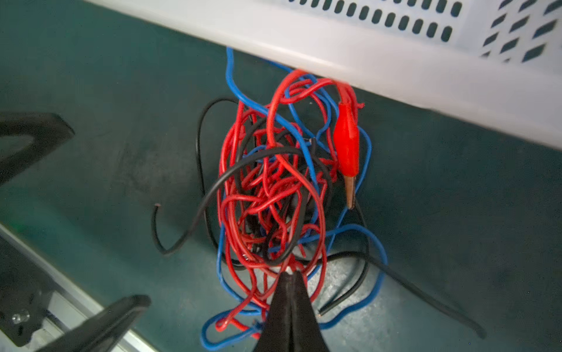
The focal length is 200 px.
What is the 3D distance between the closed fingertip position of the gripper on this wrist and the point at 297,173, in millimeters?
49

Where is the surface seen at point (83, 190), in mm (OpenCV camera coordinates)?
(-217, 20, 206)

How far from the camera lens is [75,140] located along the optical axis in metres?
0.211

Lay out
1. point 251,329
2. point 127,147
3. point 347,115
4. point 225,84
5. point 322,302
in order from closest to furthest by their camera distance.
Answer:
point 347,115 → point 251,329 → point 322,302 → point 225,84 → point 127,147

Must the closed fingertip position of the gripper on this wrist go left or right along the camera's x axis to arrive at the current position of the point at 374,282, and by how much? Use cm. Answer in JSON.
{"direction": "right", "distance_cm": 6.3}

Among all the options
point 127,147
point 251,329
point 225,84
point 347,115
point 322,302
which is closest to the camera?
point 347,115

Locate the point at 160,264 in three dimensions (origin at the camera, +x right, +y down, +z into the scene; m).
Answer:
(-0.122, 0.083, 0.184)

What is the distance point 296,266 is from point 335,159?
2.90 inches

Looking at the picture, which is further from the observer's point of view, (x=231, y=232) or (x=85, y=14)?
(x=85, y=14)

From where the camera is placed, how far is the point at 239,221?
0.435ft

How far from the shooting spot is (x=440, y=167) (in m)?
0.138

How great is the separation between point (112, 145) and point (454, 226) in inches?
12.05

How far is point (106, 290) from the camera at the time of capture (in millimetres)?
197

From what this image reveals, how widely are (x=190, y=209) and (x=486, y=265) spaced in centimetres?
22.7

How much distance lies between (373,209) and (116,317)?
0.482ft

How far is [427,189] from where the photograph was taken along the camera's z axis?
14.0 centimetres

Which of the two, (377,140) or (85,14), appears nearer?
(377,140)

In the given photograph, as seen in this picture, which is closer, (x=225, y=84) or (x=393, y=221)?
(x=393, y=221)

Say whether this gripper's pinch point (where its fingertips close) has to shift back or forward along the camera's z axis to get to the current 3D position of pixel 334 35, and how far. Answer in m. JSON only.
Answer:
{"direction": "back", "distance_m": 0.042}

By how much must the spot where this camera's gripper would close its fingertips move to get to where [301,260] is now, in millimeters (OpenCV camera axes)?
(9, 14, 56)

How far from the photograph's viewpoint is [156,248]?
0.606 feet

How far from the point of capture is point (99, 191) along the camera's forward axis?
0.202 m

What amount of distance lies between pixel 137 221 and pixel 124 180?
4.1cm

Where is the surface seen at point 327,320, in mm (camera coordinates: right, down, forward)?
(28, 108, 152)

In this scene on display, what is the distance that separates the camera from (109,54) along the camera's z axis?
0.668 feet

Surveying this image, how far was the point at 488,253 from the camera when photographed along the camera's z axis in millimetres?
131
